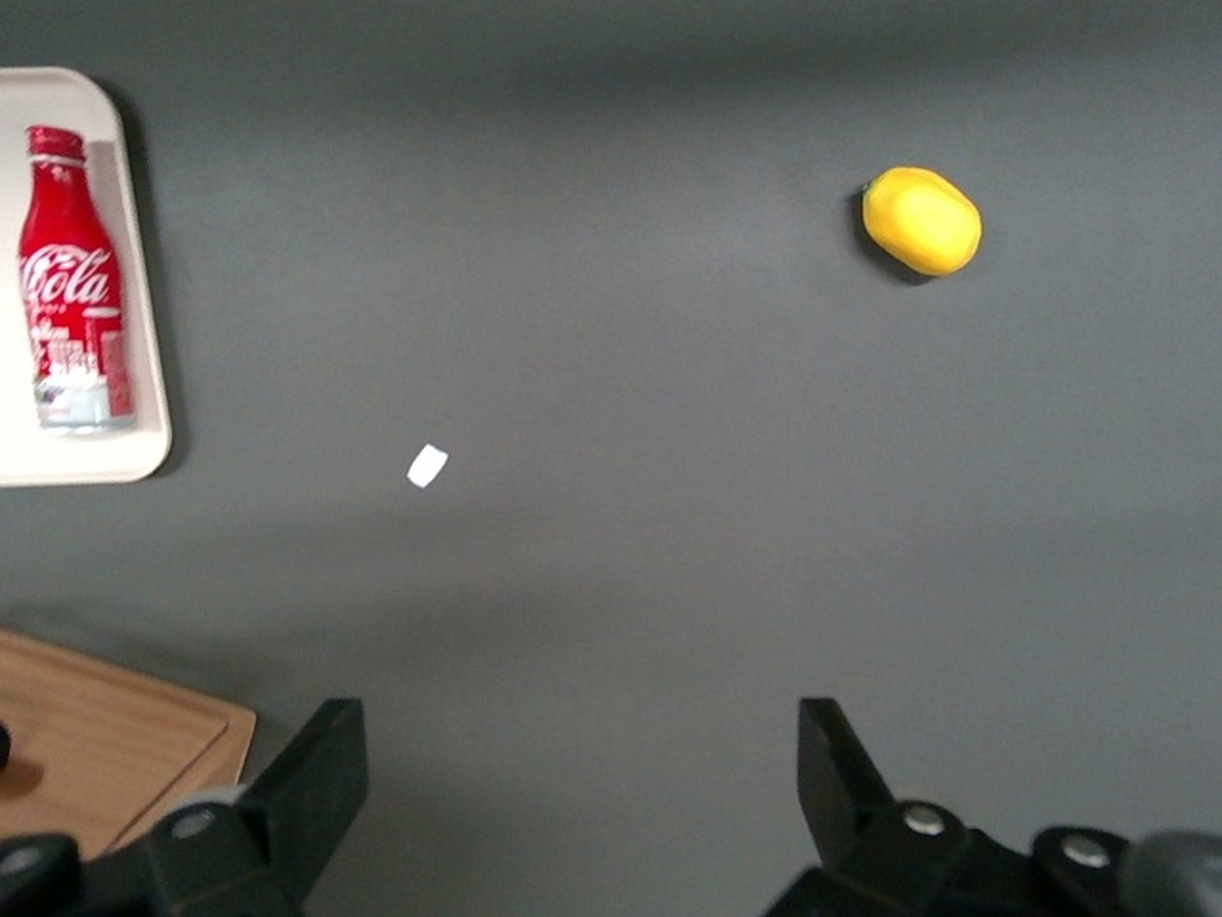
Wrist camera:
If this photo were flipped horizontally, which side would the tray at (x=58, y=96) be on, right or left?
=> right
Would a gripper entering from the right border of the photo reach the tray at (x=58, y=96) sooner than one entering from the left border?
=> no
